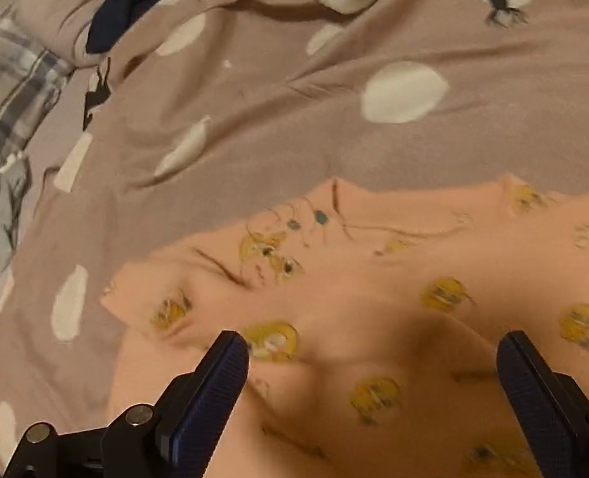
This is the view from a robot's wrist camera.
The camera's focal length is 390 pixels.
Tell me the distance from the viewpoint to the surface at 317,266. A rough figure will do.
8 inches

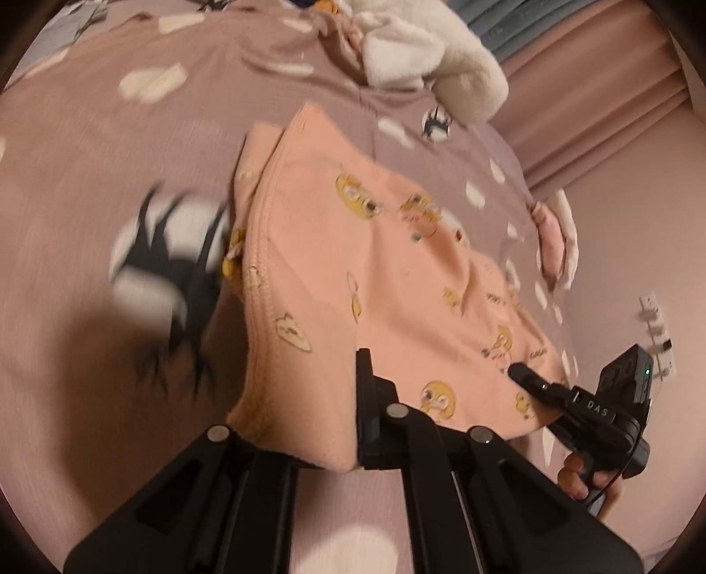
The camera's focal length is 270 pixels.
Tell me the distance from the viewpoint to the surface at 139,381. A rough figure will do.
3 inches

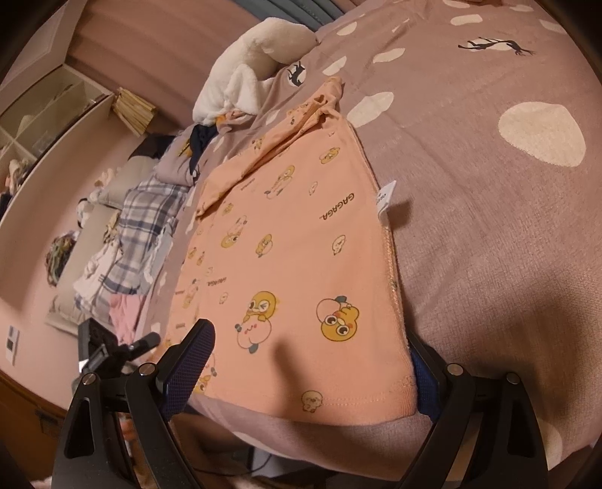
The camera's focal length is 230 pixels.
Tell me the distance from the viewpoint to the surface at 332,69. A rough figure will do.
14 inches

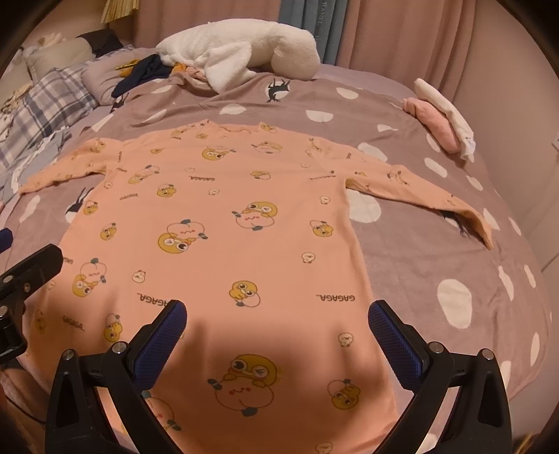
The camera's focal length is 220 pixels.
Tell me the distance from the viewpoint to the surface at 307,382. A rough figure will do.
5 inches

